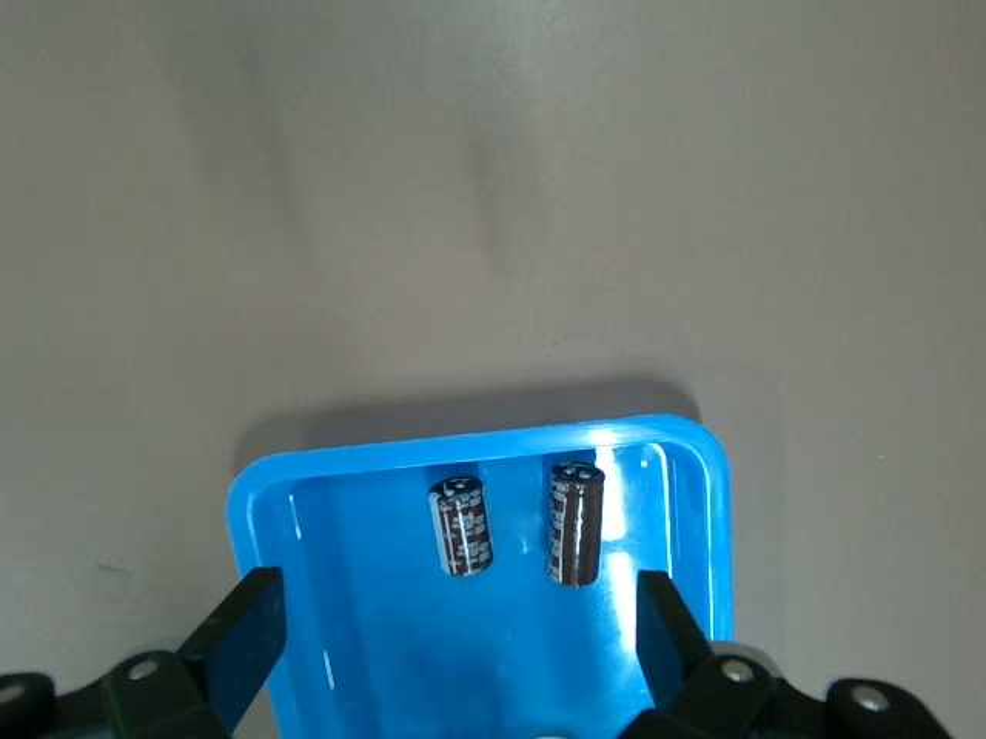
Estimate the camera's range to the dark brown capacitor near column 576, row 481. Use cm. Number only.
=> 31
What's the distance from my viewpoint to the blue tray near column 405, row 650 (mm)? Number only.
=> 366
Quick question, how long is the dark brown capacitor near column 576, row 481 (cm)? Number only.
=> 7
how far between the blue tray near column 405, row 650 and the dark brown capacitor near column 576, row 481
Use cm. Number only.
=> 16
